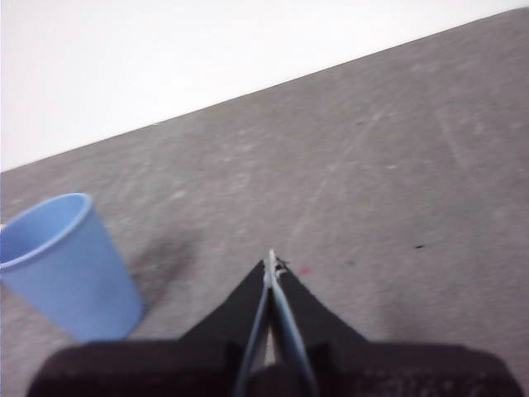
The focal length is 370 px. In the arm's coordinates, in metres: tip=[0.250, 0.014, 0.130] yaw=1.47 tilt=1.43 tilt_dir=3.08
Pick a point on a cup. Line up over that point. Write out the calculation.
Cup: at (66, 269)
Where the gripper would land: below the picture
Error right in the picture ≈ -0.153 m
Error up in the picture ≈ 0.091 m
Picture right, in the arm's axes = (cos(yaw), sin(yaw)) = (cos(1.47), sin(1.47)) = (0.101, 0.995)
Picture up, in the arm's axes = (-sin(yaw), cos(yaw)) = (-0.995, 0.101)
Move = error right · picture right + error up · picture up = -0.153 · (0.101, 0.995) + 0.091 · (-0.995, 0.101) = (-0.106, -0.143) m
Goal = tip + move = (0.250, 0.014) + (-0.106, -0.143) = (0.144, -0.129) m
Distance to move = √((-0.106)² + (-0.143)²) = 0.178 m
Lined up before moving (within 0.02 m)? 0.178 ≥ 0.02, so no
